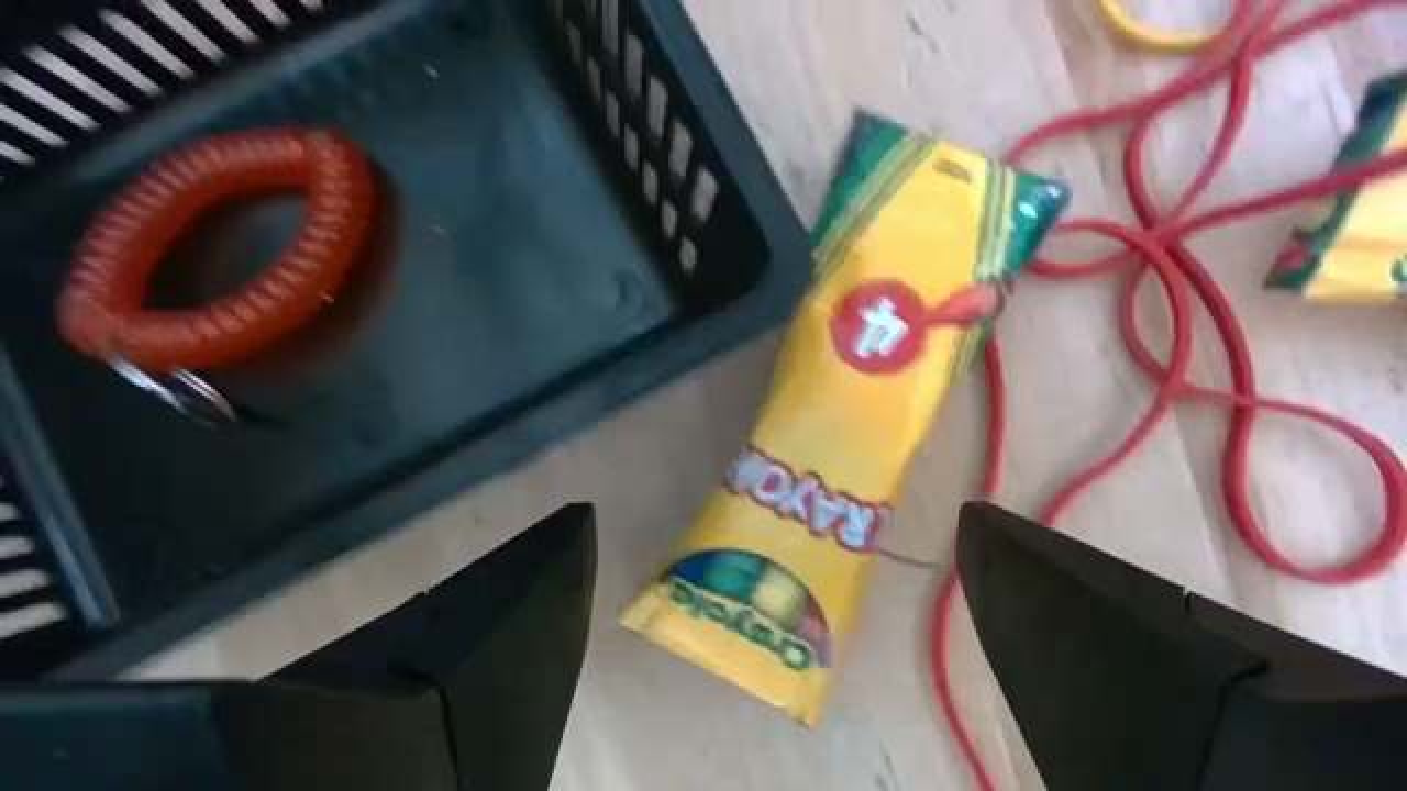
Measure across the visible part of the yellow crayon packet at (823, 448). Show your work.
True size ≈ 9.2 cm
Opposite edges: (716, 673), (967, 149)
Size in the image = √((967 − 716)² + (673 − 149)²) = 581 px
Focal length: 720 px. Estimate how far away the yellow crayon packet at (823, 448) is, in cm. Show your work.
Depth = focal length × true size / size in the image = 720 × 9.2 / 581 = 11.4 cm
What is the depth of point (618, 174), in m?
0.131
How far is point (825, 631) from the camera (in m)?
0.106
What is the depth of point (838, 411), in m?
0.106
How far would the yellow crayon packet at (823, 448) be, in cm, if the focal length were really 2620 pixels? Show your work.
Depth = focal length × true size / size in the image = 2620 × 9.2 / 581 = 41.5 cm
